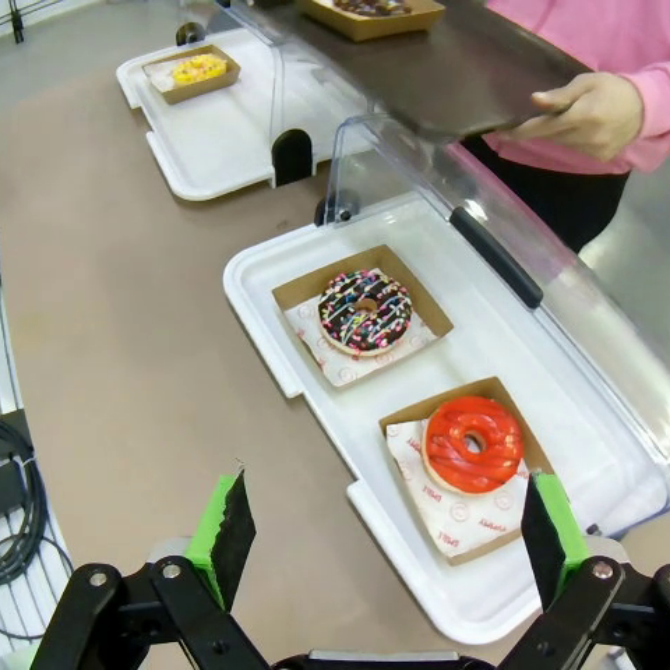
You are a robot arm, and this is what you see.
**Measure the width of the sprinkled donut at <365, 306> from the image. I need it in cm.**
8.9 cm

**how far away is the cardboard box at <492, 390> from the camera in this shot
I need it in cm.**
47.4 cm

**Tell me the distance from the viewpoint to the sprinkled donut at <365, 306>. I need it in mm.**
499 mm

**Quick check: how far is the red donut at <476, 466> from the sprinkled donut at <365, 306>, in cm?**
18.9 cm

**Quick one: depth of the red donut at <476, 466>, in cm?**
42.7 cm

